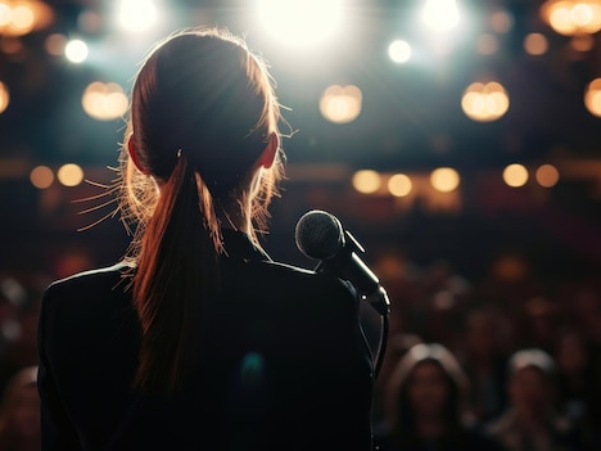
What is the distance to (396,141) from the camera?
27337 mm

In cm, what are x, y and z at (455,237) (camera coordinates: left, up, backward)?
(-372, -28, -2668)

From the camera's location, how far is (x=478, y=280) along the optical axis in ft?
82.1

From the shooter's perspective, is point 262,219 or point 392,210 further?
point 392,210

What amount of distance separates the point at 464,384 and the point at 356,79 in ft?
62.4

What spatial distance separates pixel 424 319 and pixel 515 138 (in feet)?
59.9

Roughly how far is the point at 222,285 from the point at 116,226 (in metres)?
24.2

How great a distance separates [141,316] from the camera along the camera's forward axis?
164cm

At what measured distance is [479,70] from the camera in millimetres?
25310

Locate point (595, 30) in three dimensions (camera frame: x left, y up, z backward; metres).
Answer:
(-4.22, 2.80, -15.94)

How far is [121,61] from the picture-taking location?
20.1 metres

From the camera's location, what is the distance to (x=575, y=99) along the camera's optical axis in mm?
26377

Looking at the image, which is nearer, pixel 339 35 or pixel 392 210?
pixel 339 35

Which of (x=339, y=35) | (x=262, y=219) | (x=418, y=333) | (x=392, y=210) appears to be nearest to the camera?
(x=262, y=219)

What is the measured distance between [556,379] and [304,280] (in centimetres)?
533

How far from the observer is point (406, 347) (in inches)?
295

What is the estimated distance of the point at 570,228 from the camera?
2628 centimetres

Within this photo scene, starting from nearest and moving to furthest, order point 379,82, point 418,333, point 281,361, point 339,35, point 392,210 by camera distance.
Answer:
1. point 281,361
2. point 418,333
3. point 339,35
4. point 379,82
5. point 392,210

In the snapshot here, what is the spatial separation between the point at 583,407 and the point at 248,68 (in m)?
6.48

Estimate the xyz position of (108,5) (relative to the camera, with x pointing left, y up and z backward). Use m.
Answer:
(2.85, 3.26, -16.37)

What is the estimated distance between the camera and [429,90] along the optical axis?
25834 mm

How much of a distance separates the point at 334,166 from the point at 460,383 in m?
27.3

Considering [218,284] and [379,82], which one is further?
[379,82]
